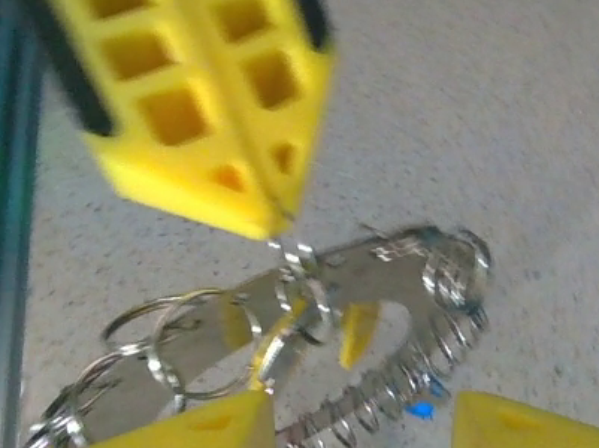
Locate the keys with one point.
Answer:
(356, 335)

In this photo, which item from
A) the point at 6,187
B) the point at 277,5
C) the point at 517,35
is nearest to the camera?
the point at 277,5

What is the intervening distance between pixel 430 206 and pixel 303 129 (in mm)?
288

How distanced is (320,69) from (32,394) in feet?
0.84

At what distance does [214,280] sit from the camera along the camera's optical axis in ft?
1.13

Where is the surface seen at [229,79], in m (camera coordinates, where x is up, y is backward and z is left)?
(0.026, -0.108, 0.013)

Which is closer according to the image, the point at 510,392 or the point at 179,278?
the point at 510,392

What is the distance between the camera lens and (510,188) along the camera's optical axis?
40.4 cm

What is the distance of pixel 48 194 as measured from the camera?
1.220 feet

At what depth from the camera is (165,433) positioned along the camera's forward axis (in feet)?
0.26

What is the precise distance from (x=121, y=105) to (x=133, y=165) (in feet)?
0.03

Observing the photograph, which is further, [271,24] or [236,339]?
[236,339]

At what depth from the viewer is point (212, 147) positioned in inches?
4.28

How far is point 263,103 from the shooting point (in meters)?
0.12

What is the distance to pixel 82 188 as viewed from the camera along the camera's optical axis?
1.237 ft

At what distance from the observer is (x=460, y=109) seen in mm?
449

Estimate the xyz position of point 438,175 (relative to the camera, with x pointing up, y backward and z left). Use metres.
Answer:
(0.034, -0.406, -0.098)

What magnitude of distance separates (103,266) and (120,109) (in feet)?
0.85
